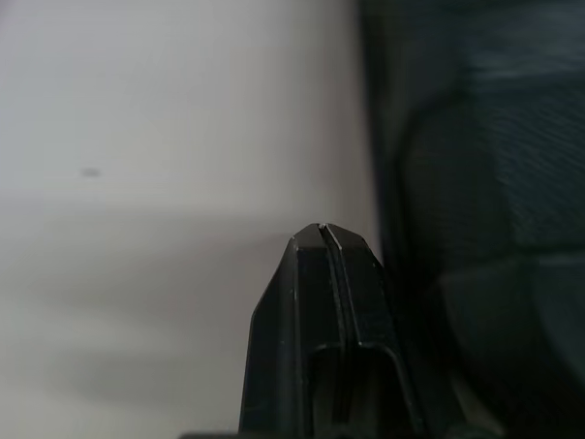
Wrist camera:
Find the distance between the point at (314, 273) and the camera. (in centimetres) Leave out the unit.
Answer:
6.9
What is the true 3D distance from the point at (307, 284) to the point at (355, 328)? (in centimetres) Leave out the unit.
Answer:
1.1
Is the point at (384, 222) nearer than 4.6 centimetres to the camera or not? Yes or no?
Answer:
no
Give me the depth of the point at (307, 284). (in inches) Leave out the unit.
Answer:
2.6
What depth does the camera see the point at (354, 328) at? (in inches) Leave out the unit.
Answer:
2.4
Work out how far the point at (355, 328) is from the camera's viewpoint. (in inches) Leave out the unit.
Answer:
2.4
